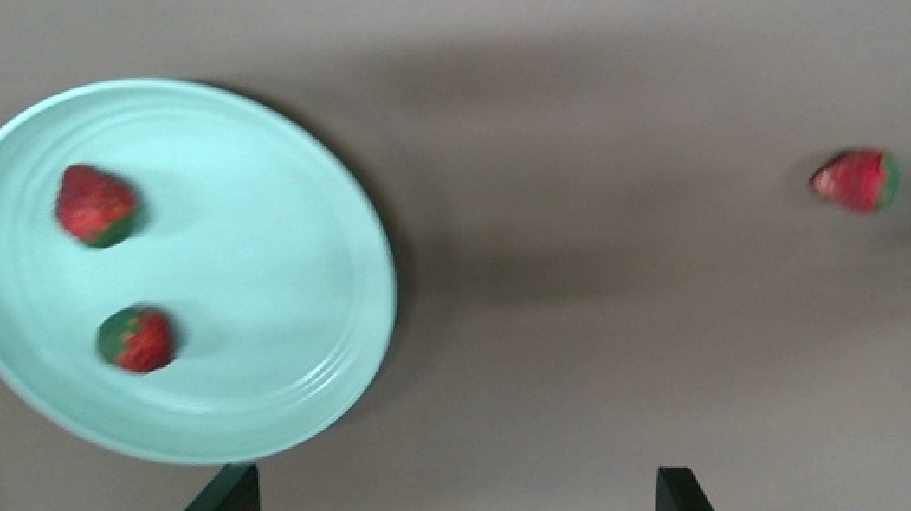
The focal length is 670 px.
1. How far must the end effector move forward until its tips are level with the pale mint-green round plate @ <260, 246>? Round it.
0.17 meters
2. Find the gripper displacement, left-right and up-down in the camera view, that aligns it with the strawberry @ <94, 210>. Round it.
left 0.17 meters / up 0.06 meters
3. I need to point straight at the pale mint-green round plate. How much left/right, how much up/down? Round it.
left 0.11 meters / up 0.04 meters
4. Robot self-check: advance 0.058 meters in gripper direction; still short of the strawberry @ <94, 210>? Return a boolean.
true
